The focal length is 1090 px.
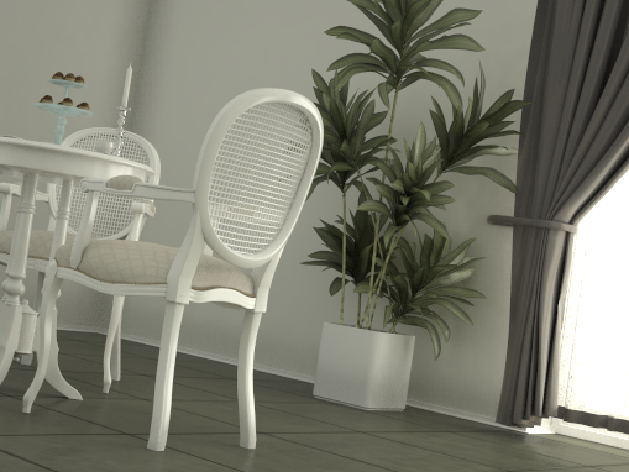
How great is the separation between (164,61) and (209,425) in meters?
3.73

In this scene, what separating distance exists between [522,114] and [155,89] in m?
2.72

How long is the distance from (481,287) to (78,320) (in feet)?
8.99

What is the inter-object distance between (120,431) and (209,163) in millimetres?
864

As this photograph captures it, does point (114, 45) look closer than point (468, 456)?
No

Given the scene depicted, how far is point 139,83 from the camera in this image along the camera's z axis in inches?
276

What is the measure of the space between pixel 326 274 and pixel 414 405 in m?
0.87

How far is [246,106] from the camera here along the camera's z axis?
302 cm

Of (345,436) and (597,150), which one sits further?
(597,150)

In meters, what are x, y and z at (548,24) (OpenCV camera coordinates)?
(1.06, -0.97, 5.12)

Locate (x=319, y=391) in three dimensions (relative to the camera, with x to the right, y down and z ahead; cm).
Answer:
(2, 72, 511)

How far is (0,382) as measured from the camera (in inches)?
138

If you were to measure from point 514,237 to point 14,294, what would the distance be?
2443 millimetres

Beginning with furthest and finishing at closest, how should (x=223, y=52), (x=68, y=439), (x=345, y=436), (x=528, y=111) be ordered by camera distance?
1. (x=223, y=52)
2. (x=528, y=111)
3. (x=345, y=436)
4. (x=68, y=439)

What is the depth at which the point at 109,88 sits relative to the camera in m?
6.85

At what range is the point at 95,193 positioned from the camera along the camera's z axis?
10.5 feet

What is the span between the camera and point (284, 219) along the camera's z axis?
334cm

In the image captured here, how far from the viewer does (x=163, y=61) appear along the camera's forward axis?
690cm

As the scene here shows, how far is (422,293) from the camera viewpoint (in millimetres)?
5196

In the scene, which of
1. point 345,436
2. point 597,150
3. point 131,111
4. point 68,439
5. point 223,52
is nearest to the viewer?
point 68,439

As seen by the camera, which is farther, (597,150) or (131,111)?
(131,111)

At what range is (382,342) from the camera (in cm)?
498

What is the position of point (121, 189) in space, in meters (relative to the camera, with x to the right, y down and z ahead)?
(-0.55, -0.13, 3.11)
